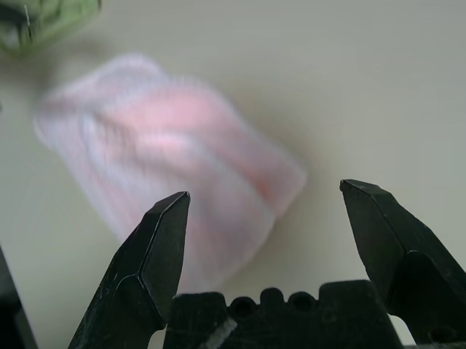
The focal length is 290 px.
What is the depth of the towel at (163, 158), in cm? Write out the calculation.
True size: about 16.2 cm
Opposite edges: (107, 223), (221, 94)
Apparent size = sqrt((221 - 107)^2 + (223 - 94)^2) = 172 px
Distance from the camera = focal length * true size / apparent size = 290 * 16.2 / 172 = 27.3 cm
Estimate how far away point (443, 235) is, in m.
0.209
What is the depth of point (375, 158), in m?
0.239
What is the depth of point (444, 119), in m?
0.244
